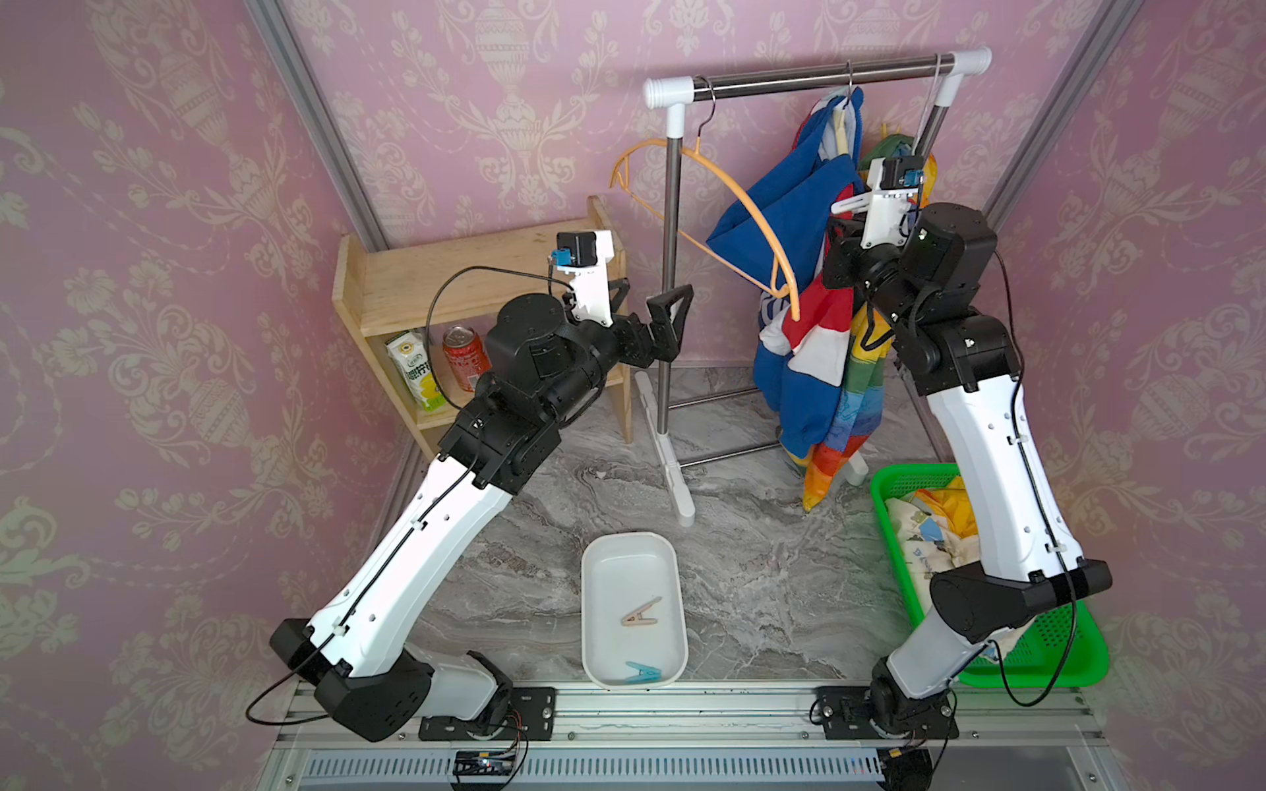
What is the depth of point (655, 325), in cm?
49.1
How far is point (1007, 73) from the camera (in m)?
0.765
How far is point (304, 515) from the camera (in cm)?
80.1
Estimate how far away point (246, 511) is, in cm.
68.9
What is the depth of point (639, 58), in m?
0.759
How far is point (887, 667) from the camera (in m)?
0.662
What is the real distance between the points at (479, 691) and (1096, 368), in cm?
100.1
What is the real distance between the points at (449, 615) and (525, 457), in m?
0.577
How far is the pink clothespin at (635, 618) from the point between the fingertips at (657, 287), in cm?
56.7
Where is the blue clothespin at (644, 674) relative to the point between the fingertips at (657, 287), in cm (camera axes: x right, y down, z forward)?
-1.5, 56.8, 21.9
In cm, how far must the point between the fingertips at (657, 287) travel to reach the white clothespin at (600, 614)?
57.9
